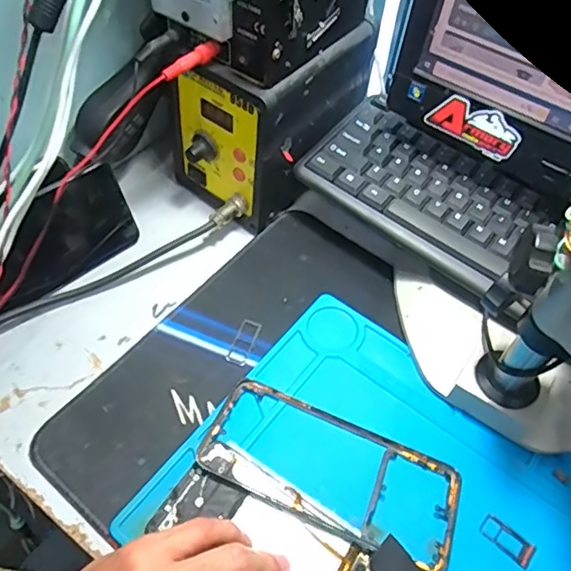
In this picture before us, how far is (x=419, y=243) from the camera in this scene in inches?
16.72

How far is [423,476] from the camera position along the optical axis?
36.9 centimetres

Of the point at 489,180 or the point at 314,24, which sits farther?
the point at 489,180

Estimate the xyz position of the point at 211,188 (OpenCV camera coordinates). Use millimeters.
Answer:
(-65, -86, 491)

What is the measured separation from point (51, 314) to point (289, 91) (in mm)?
246

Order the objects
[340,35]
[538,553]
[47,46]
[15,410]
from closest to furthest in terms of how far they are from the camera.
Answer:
[47,46], [538,553], [15,410], [340,35]

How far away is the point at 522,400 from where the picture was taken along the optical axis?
0.376 metres

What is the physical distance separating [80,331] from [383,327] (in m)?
0.233

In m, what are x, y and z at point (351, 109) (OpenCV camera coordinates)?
(0.059, -0.159, 0.503)

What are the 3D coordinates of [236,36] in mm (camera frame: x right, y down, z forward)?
(-33, -168, 375)

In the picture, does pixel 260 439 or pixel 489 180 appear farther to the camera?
pixel 489 180

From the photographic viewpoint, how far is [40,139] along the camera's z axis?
0.337 m

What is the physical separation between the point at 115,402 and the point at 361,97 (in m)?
0.335

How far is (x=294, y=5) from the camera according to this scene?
35.6 cm

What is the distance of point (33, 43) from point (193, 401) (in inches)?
9.62

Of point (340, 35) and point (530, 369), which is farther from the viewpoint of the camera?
point (340, 35)

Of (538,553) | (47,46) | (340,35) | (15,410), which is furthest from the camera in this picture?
(340,35)

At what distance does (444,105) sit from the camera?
16.53 inches

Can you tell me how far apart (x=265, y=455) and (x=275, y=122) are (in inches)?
9.30

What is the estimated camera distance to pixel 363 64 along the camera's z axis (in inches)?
18.68

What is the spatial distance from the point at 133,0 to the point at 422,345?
0.355 meters

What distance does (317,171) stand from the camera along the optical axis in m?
0.456

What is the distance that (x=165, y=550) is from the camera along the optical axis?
28.3cm
